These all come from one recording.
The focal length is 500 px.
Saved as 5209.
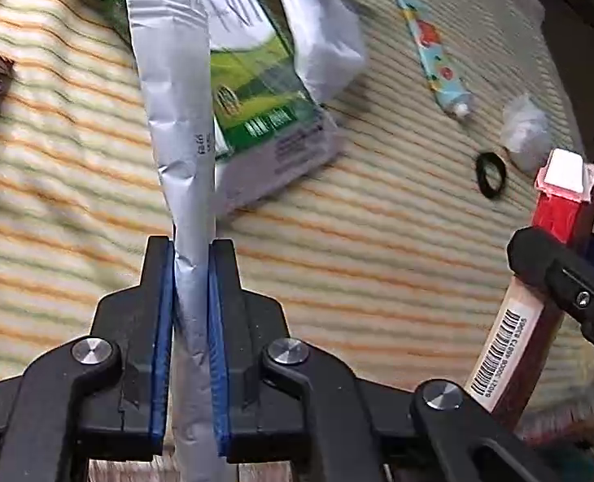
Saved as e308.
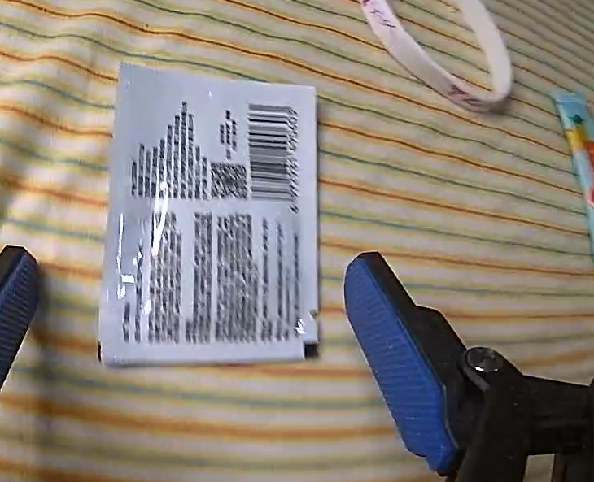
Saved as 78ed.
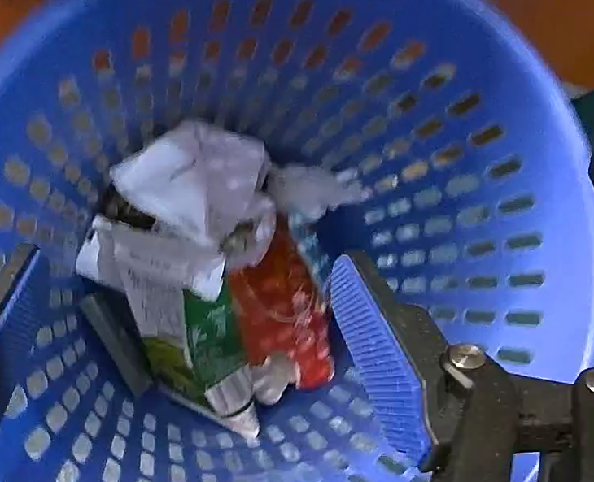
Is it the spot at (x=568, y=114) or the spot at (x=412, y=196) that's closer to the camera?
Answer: the spot at (x=568, y=114)
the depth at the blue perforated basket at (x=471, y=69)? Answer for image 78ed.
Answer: 208 millimetres
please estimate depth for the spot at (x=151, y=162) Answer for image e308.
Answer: 126 millimetres
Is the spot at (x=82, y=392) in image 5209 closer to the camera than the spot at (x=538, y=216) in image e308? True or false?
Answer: true
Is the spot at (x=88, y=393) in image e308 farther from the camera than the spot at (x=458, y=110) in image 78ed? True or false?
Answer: false
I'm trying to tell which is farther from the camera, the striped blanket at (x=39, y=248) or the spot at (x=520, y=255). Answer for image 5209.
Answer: the spot at (x=520, y=255)
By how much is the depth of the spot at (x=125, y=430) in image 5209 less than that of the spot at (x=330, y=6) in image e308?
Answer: 91 millimetres
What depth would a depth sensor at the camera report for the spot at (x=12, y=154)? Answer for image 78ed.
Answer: 157 millimetres
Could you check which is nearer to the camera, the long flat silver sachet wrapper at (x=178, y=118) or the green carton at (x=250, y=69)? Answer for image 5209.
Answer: the long flat silver sachet wrapper
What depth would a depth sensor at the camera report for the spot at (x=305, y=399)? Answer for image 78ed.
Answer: 367 millimetres
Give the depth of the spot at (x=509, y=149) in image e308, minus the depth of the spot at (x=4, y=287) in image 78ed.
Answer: 94 millimetres
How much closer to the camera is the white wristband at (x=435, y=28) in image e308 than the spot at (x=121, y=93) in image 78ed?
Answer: 33 millimetres
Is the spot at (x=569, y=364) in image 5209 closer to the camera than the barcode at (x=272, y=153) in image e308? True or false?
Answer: false
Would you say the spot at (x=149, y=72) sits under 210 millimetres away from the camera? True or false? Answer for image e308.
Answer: true
